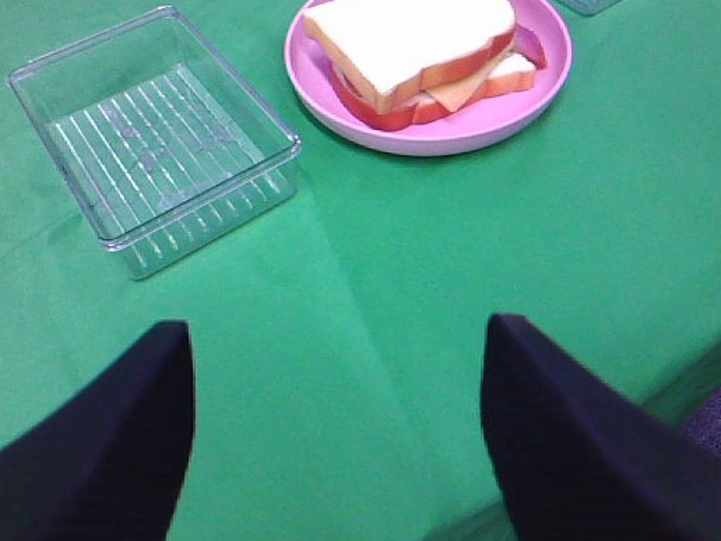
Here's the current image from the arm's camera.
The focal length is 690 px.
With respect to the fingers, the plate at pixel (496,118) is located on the right.
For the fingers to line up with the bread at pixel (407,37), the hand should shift 2.3 inches to the right.
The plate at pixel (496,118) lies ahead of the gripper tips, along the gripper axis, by 15.0 inches.
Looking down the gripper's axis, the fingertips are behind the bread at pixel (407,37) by 15.4 inches.
